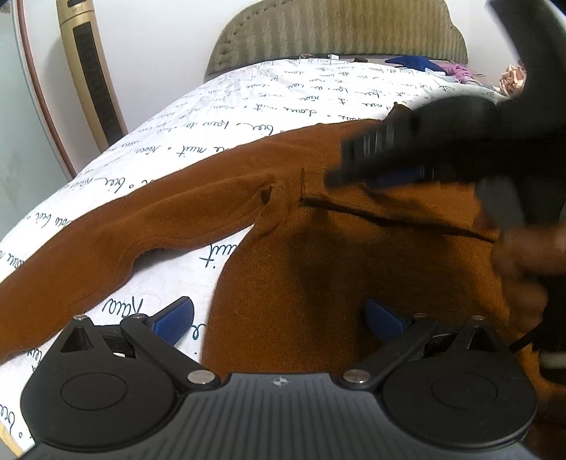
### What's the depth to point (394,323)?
The depth is 9.9 centimeters.

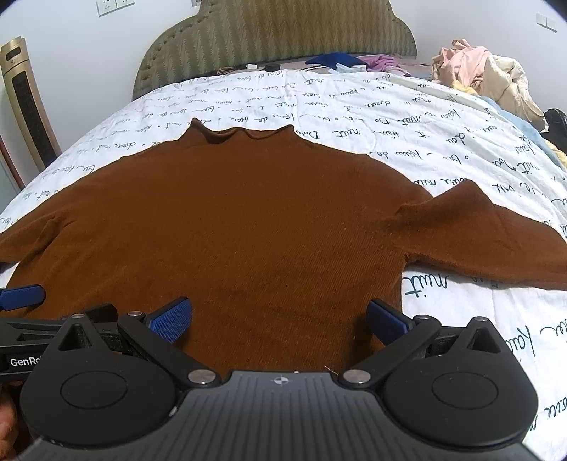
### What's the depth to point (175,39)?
The depth is 87.7 centimeters.

